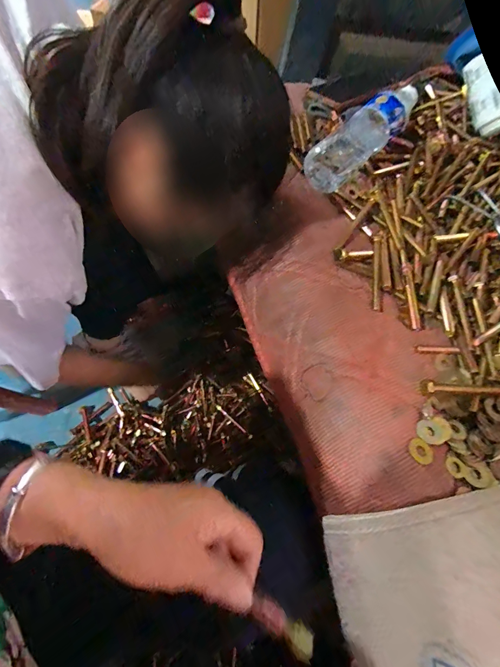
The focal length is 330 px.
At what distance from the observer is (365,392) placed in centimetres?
33.5

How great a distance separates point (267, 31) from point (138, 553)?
0.82m

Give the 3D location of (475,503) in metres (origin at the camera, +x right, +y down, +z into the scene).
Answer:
(0.202, 0.152, 0.294)

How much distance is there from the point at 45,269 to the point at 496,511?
473 mm

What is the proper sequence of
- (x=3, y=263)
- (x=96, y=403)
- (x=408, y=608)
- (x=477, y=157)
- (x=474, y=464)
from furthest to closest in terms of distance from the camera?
(x=96, y=403) → (x=477, y=157) → (x=474, y=464) → (x=3, y=263) → (x=408, y=608)

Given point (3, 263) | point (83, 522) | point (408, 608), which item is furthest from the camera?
point (3, 263)

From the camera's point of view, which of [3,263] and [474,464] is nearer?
[3,263]

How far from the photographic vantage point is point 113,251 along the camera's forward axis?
411 millimetres

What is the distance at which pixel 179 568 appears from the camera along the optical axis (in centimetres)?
20.2

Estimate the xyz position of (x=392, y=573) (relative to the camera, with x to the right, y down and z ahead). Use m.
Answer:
(0.118, 0.198, 0.271)

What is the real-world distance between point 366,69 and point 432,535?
0.85 m

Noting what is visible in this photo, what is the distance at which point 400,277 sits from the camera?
1.293ft

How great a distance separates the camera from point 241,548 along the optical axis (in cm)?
22.4

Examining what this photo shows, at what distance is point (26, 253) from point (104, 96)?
0.504 ft

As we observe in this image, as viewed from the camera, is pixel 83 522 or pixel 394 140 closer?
pixel 83 522

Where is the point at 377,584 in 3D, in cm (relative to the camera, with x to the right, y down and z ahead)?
(10.6, 20.8, 27.2)

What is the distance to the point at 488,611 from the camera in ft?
0.84

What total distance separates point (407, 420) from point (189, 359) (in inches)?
23.33

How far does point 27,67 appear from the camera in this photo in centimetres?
27.0

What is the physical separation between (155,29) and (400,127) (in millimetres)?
365

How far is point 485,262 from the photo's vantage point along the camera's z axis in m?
0.45

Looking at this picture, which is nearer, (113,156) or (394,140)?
(113,156)

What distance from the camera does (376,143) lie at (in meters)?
0.47
